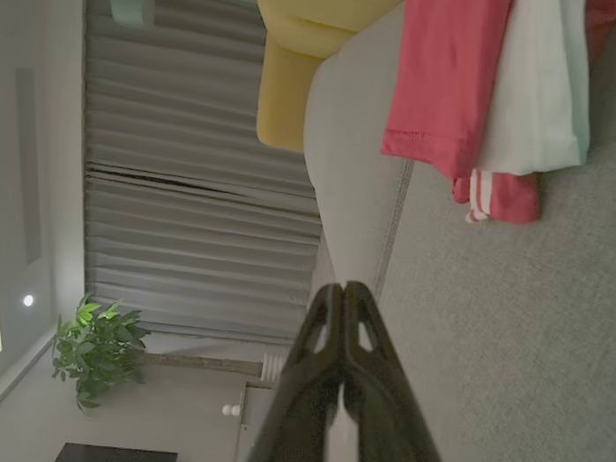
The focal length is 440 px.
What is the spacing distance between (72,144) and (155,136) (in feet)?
2.151

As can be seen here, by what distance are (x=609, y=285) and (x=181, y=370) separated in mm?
3960

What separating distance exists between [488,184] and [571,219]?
43 mm

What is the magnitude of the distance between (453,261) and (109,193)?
13.171 feet

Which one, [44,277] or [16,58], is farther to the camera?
[44,277]

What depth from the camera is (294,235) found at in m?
3.983

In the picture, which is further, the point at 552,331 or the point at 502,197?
the point at 502,197

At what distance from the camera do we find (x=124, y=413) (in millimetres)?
3211

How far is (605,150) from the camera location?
0.158 meters

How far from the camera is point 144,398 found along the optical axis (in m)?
3.381

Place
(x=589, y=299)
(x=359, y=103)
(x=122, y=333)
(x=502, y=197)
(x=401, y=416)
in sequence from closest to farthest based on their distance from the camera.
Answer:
(x=401, y=416), (x=589, y=299), (x=502, y=197), (x=359, y=103), (x=122, y=333)

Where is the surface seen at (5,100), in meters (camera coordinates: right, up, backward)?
(-2.032, 0.872, -3.091)

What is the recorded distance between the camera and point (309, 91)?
2.598 metres

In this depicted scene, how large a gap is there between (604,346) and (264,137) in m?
2.856

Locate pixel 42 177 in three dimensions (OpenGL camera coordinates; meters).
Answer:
(-2.154, 0.428, -3.702)

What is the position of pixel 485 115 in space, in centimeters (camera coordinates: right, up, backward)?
(7.7, 5.0, -18.8)

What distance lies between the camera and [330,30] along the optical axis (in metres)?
1.612

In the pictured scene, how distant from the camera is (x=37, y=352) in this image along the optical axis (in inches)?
146.32

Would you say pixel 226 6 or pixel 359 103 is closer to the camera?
pixel 359 103

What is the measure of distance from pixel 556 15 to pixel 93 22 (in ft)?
13.128

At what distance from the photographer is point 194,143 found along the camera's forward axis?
146.86 inches

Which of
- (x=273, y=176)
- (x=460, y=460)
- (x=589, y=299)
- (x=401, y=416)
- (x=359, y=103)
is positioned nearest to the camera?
(x=401, y=416)

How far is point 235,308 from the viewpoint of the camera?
418.7 cm
